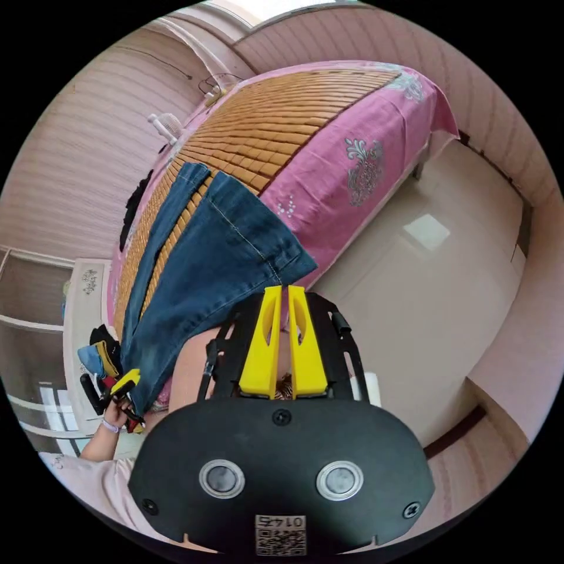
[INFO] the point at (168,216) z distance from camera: 0.42 m.
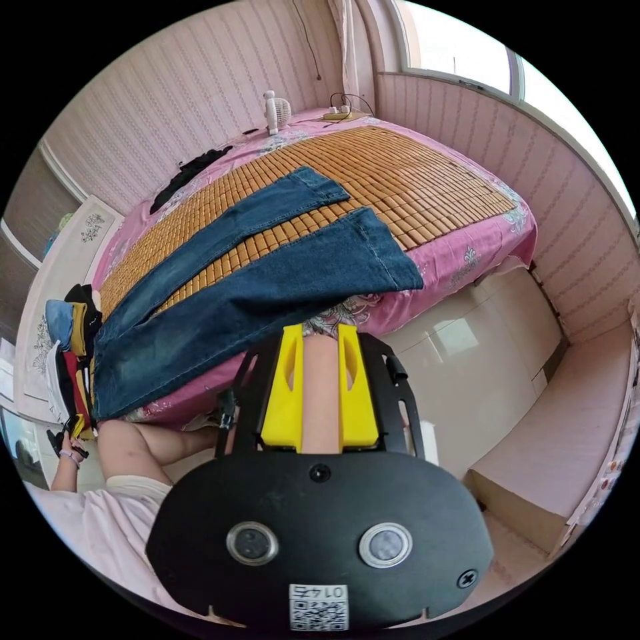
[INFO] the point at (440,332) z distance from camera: 0.82 m.
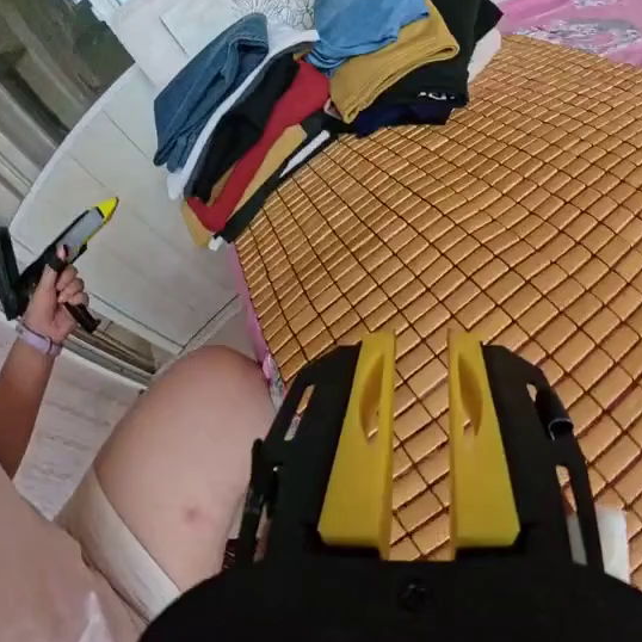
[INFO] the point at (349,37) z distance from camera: 0.48 m.
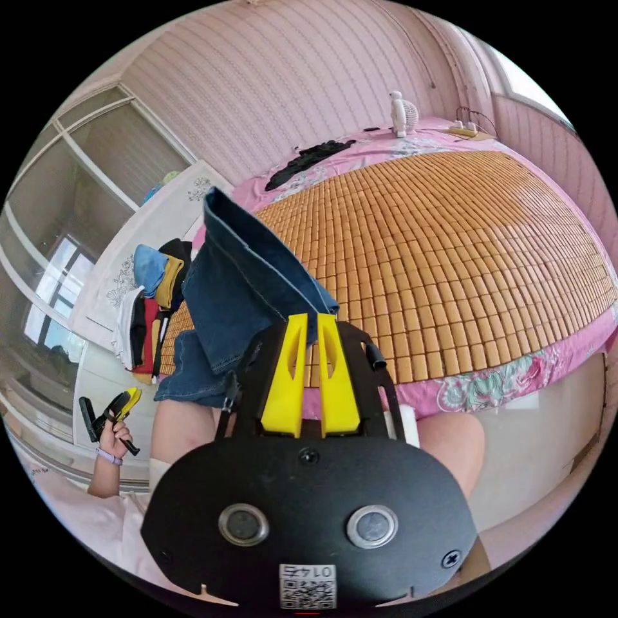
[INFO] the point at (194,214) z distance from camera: 1.32 m.
